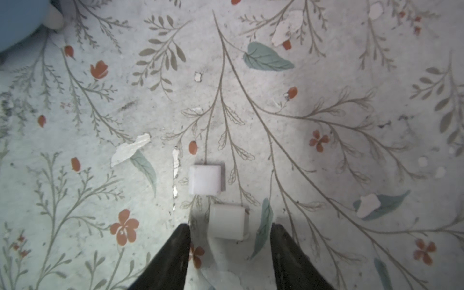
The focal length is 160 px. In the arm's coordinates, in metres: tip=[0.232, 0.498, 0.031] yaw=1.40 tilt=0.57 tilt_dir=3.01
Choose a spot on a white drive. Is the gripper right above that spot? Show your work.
White drive: pixel (227, 221)
Where the gripper would land: (231, 231)
Offset right in the image: about -0.002 m
Offset up in the image: about 0.006 m
Image right, in the arm's axes = (cos(yaw), sin(yaw)) = (cos(1.40), sin(1.40)) = (0.170, 0.985)
Image up, in the arm's axes = (-sin(yaw), cos(yaw)) = (-0.985, 0.170)
Move = offset right * image right + offset up * image up = -0.002 * (0.170, 0.985) + 0.006 * (-0.985, 0.170) = (-0.006, -0.001) m
Goal = tip + move = (0.232, 0.498) + (-0.006, -0.001) = (0.226, 0.497) m
Length of the move = sqrt((-0.006)^2 + (-0.001)^2) = 0.006 m
Lined up (within 0.02 m)? 0.006 < 0.02, so yes
